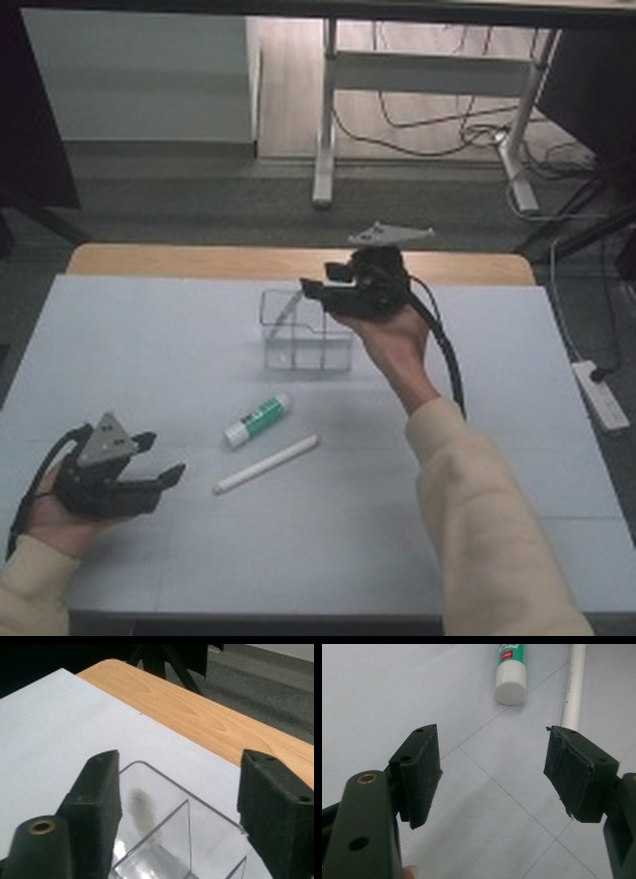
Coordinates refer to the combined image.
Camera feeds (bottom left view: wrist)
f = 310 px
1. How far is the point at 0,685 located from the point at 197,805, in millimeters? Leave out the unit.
965
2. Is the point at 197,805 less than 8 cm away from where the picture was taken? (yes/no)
No.
